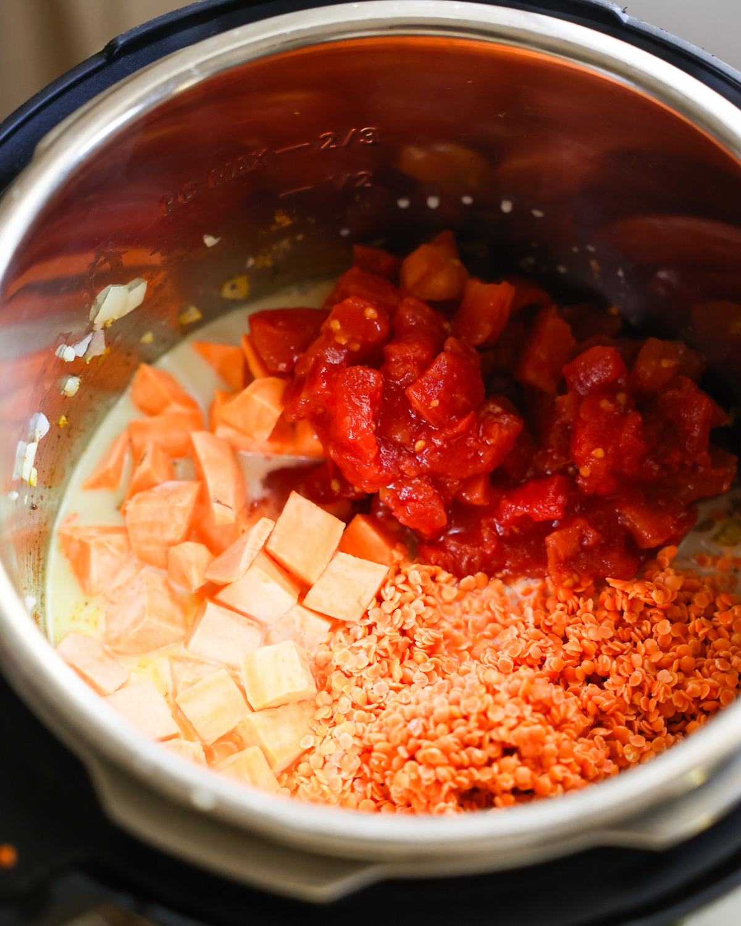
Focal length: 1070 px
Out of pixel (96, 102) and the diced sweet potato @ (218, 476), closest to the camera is pixel (96, 102).
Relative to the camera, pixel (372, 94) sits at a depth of 10 in.
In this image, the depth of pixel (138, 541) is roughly 11 in.
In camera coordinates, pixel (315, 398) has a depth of 11 in.
